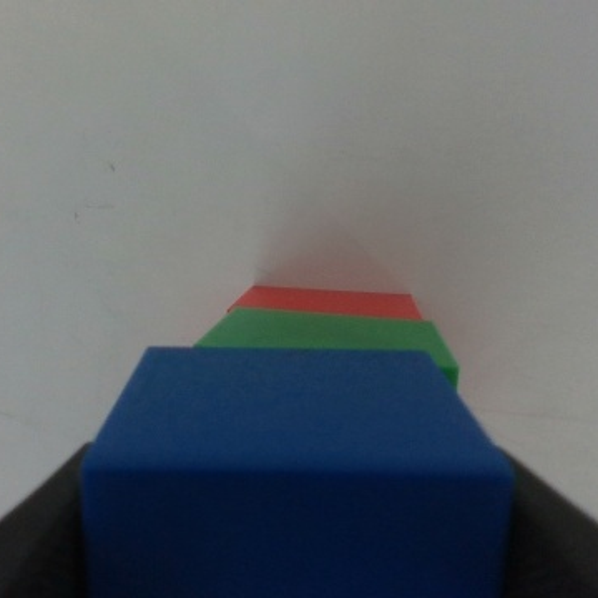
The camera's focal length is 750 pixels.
(1) How big is the gap between the gripper tips and the solid blue cube? Roughly is fine. Reply in plain English.
Solution: Around 27 mm to the solid blue cube.
